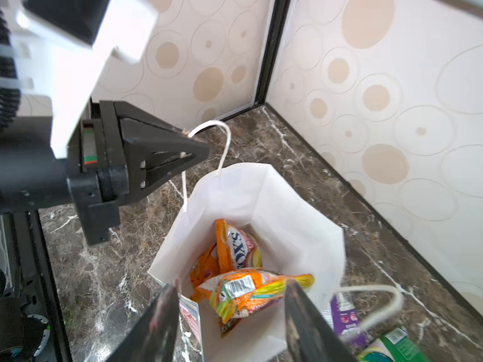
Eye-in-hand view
[request] How far are the pincers' tips from the purple snack packet located at <340, 316> (m)?
[reply] 0.429
[request] Looking at this frame, should the TCP go left to align with the bag located at <244, 194>? Return a boolean.
[reply] false
[request] How far back from the lens is the bag located at <244, 194> (m)?
[reply] 0.339
